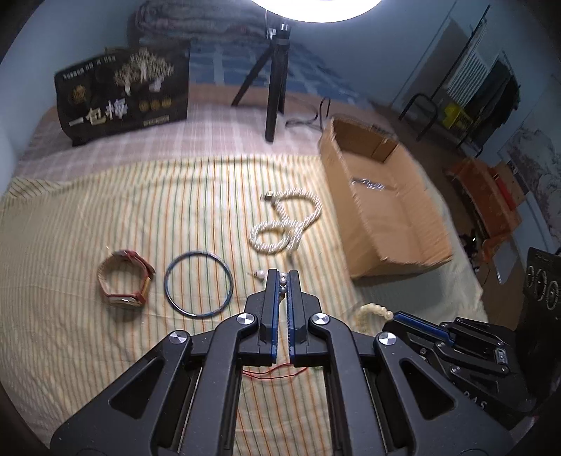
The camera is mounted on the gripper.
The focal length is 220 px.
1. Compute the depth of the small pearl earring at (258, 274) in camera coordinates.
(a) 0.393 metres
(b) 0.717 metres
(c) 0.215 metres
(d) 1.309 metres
c
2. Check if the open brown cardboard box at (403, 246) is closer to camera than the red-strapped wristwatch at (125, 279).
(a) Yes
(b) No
b
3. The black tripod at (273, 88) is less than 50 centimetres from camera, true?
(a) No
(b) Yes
b
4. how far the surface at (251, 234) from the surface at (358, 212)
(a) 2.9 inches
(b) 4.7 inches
b
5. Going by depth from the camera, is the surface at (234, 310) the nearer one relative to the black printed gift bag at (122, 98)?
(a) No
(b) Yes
b
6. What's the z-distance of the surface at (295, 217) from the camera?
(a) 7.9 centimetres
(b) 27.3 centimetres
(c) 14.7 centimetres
b
